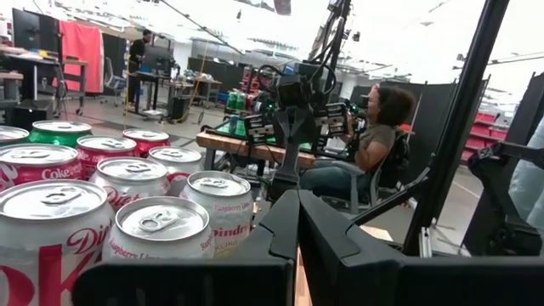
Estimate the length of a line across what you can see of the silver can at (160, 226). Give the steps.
Physical size ≈ 5.4 cm
Edges: (112, 228), (209, 226)
Size in pixels = √((209 - 112)² + (228 - 226)²) = 97 px
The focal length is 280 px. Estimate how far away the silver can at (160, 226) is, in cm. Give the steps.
Distance = focal length × physical size / size in pixels = 280 × 5.4 / 97 = 15.6 cm
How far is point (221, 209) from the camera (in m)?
0.216
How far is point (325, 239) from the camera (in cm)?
6.7
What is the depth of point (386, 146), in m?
1.981
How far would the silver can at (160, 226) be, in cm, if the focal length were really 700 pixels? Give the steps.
Distance = focal length × physical size / size in pixels = 700 × 5.4 / 97 = 39.0 cm
